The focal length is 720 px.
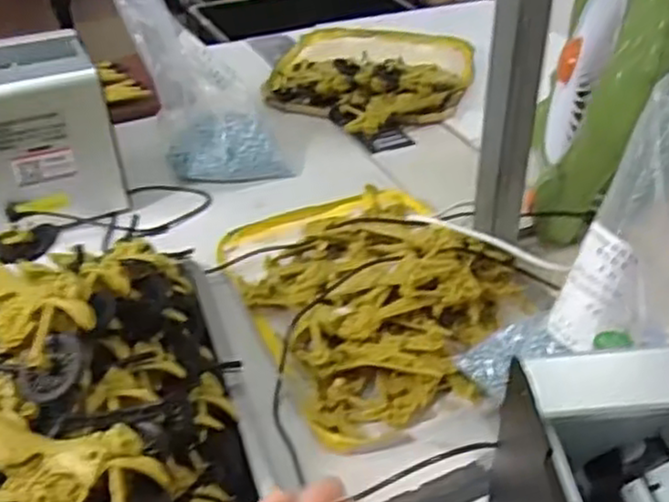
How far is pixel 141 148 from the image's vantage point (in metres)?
0.741

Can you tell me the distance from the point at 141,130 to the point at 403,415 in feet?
1.411

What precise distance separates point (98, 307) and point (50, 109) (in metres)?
0.269

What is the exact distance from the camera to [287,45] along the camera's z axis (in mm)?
1041

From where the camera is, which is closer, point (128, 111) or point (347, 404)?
point (347, 404)

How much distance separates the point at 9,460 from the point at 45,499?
27mm

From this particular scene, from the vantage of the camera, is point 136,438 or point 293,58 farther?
point 293,58

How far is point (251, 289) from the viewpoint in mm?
583

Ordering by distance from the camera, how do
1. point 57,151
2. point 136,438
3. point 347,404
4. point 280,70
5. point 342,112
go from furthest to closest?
point 280,70
point 342,112
point 57,151
point 347,404
point 136,438

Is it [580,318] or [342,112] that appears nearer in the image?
[580,318]

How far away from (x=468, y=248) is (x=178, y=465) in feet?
0.922

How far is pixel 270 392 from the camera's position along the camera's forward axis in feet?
1.693

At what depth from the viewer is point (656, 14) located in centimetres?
51.5

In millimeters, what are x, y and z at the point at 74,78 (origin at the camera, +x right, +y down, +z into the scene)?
(-221, -147, 624)

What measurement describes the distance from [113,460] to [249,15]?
1.204 meters

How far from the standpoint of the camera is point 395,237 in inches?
23.48

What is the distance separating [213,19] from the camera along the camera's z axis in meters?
1.371

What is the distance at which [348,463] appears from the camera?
46.4 cm

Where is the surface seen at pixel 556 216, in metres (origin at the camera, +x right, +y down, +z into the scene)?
(0.197, -0.030, 0.633)

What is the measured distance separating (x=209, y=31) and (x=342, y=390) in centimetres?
104.2

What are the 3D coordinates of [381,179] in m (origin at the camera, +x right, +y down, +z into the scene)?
(0.047, -0.073, 0.732)

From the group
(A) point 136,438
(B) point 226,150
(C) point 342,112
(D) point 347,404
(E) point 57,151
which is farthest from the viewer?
(C) point 342,112

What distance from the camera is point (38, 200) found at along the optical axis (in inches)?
26.36
